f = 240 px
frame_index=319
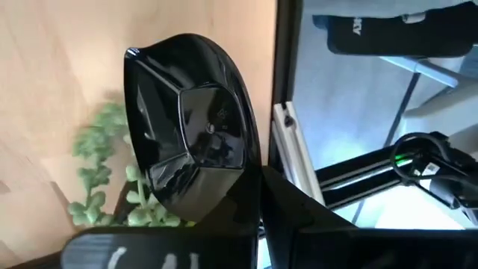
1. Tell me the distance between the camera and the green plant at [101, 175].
The green plant at [101, 175] is at a depth of 18 cm.
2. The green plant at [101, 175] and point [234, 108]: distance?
Straight-line distance, the green plant at [101, 175] to point [234, 108]: 13 cm.
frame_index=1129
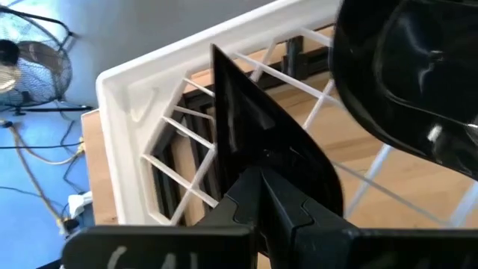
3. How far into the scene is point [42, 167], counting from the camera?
Measured from the camera, point [42, 167] is 144 cm away.
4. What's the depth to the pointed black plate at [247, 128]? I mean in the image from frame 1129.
The camera is separated from the pointed black plate at [247, 128] by 11 cm.
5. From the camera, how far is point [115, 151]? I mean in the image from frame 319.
The z-distance from the camera to point [115, 151] is 18 cm.
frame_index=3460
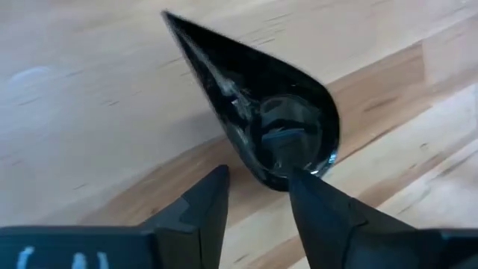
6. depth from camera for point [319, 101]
Point [319, 101] sits 11 cm from the camera.
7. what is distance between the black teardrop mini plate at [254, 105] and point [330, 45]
The distance from the black teardrop mini plate at [254, 105] to point [330, 45] is 5 cm.
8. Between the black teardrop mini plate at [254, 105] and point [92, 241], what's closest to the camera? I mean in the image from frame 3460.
From the camera's viewpoint, the closer of the black teardrop mini plate at [254, 105] and point [92, 241] is point [92, 241].
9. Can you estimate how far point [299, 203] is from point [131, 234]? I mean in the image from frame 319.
Going straight from point [131, 234] to point [299, 203] covers 5 cm.
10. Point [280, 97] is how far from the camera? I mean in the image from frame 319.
From the lens, point [280, 97] is about 21 cm away.
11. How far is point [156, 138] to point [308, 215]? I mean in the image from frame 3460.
The distance from point [156, 138] to point [308, 215] is 6 cm.
